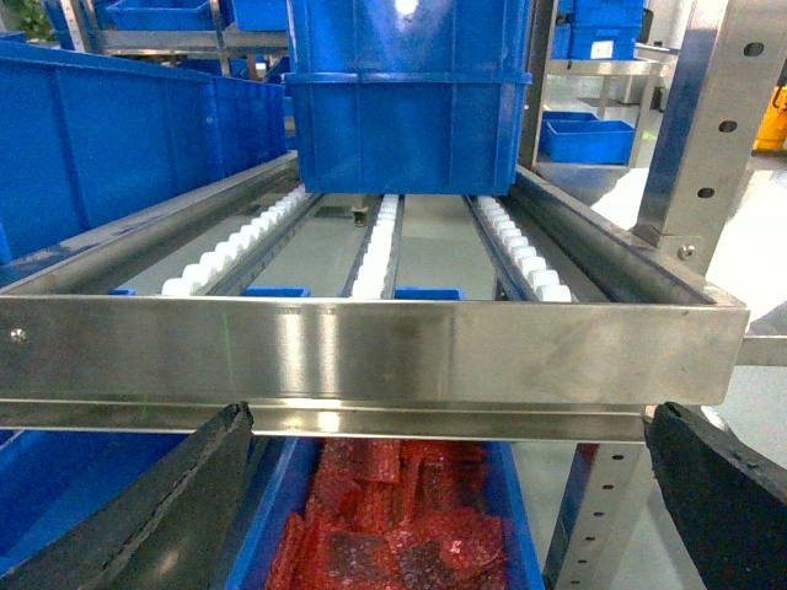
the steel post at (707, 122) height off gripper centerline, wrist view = Up: 1.0 centimeters.
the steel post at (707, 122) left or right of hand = Right.
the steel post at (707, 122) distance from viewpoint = 34.2 centimeters.
